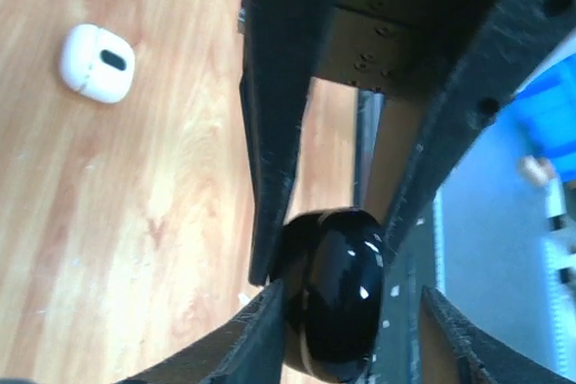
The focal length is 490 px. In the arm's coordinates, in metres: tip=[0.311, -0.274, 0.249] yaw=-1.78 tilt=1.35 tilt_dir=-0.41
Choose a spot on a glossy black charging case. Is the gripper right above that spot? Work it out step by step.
Glossy black charging case: pixel (331, 301)
Where the gripper would land: (353, 294)
Error right in the image ≈ -0.013 m
Error up in the image ≈ -0.006 m
Image right, in the arm's axes = (cos(yaw), sin(yaw)) = (cos(-1.78), sin(-1.78)) = (-0.208, -0.978)
Image up, in the arm's axes = (-sin(yaw), cos(yaw)) = (0.978, -0.208)
Move = error right × image right + error up × image up = -0.013 × (-0.208, -0.978) + (-0.006) × (0.978, -0.208) = (-0.003, 0.014) m
Goal = tip + move = (0.311, -0.274) + (-0.003, 0.014) = (0.308, -0.260) m
Distance to move = √((-0.003)² + 0.014²) = 0.014 m
Lined up (within 0.02 m)? 0.014 < 0.02, so yes
